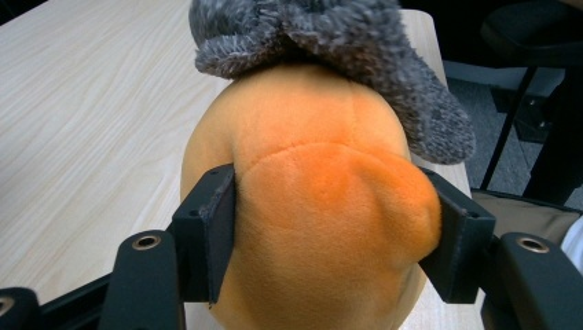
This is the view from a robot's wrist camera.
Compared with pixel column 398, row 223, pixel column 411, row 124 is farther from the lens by three inches.
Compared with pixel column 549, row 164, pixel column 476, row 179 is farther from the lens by twenty-four inches.
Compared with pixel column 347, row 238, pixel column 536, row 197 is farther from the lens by fifteen inches.
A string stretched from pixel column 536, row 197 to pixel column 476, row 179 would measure twenty-five inches.
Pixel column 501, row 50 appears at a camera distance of twelve inches.
